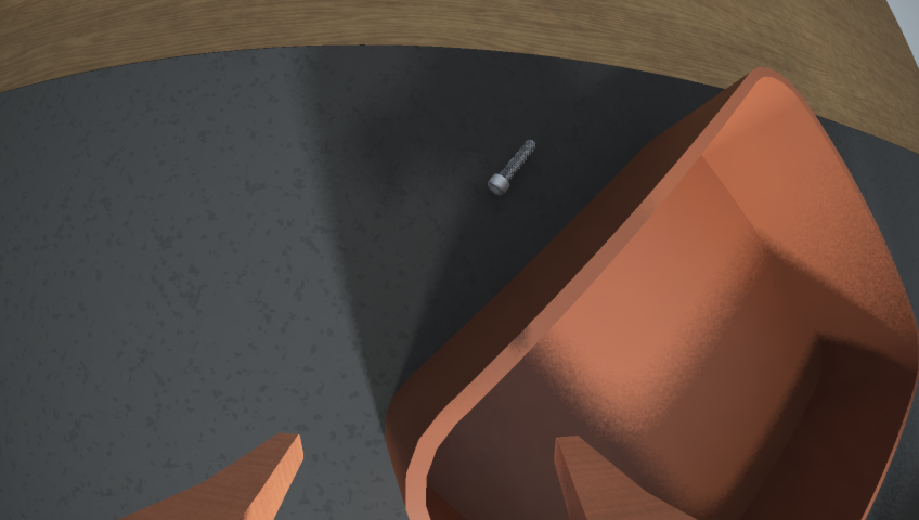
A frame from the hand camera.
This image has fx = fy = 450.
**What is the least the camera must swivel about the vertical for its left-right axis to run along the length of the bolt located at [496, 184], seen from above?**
roughly 53 deg

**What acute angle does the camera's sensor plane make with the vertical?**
roughly 74 deg

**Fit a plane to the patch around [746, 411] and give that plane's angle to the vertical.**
roughly 90 deg

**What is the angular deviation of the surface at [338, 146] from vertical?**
roughly 90 deg

